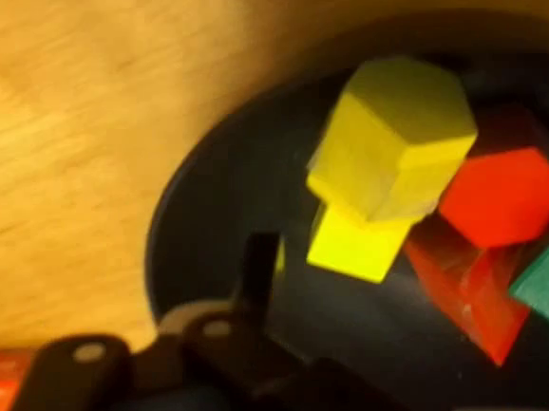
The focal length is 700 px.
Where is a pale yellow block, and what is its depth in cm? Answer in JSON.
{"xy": [355, 246], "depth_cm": 23.1}
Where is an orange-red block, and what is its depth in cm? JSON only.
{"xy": [507, 191], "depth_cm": 20.4}
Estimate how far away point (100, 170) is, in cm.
25.0
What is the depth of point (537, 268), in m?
0.21
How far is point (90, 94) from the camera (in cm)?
23.0
